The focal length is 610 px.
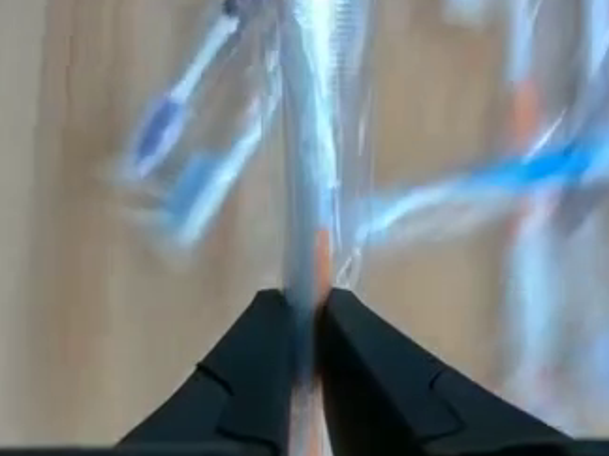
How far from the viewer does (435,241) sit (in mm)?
222

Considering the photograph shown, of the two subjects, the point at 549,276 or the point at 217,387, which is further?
the point at 549,276

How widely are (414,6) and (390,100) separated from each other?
37mm

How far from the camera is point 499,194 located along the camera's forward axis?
22.6cm

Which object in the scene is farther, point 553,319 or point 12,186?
point 553,319

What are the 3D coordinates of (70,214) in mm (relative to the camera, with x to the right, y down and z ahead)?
(-77, -4, 194)

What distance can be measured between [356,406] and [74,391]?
0.141m

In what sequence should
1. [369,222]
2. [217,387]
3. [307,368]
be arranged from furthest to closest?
[369,222] → [307,368] → [217,387]

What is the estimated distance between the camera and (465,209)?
0.224 m

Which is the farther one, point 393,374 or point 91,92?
point 91,92

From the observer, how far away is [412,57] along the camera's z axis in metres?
0.225

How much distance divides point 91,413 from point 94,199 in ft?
0.226

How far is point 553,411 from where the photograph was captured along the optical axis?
0.226 meters

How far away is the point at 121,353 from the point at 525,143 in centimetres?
16.1

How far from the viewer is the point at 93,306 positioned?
7.64 inches

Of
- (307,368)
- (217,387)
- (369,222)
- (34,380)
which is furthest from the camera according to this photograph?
(369,222)

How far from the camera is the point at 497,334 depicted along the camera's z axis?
225 millimetres

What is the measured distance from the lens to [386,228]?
21.6cm

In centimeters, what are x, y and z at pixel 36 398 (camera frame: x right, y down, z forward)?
(-8.5, 5.4, 18.8)

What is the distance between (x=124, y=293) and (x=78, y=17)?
9.4 centimetres

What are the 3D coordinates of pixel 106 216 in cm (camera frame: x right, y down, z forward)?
(-6.5, -0.4, 19.7)

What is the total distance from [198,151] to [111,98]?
0.034 m

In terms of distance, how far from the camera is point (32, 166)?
19.3cm
